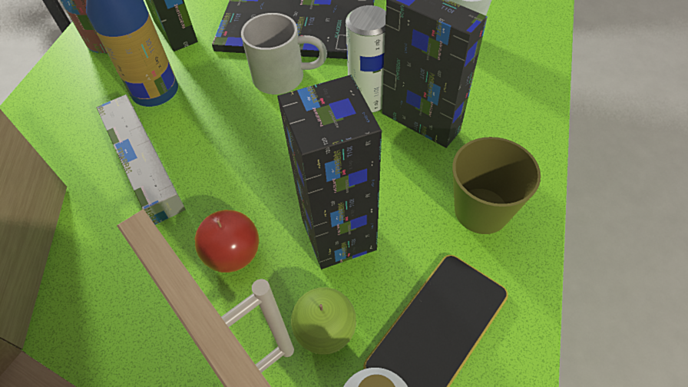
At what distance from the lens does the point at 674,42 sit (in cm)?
184.5

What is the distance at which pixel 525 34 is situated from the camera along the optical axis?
0.757 meters

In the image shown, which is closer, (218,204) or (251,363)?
(251,363)

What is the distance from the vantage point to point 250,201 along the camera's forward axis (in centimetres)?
60.9

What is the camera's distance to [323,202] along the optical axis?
45.1 centimetres

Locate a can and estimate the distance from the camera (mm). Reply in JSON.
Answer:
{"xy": [367, 52], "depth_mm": 591}

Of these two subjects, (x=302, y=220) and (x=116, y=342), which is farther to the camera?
(x=302, y=220)

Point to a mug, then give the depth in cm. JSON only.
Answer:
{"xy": [279, 61], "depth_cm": 66.0}

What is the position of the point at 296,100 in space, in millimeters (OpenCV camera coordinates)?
(-39, -76, 419)

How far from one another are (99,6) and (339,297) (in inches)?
16.74

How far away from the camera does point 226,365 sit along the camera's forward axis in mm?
200

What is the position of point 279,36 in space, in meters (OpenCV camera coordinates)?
(-0.089, -0.219, 0.710)

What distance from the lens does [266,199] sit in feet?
2.003

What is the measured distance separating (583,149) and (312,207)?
1.387 metres

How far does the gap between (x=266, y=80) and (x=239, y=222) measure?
0.242m

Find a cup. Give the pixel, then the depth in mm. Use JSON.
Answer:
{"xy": [492, 182], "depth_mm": 591}

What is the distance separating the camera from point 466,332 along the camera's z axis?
0.504 metres

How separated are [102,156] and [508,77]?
55.4cm

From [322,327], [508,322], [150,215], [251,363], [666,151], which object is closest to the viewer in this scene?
[251,363]

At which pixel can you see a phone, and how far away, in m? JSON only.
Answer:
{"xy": [440, 325], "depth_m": 0.509}

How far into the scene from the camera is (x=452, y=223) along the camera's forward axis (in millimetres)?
583
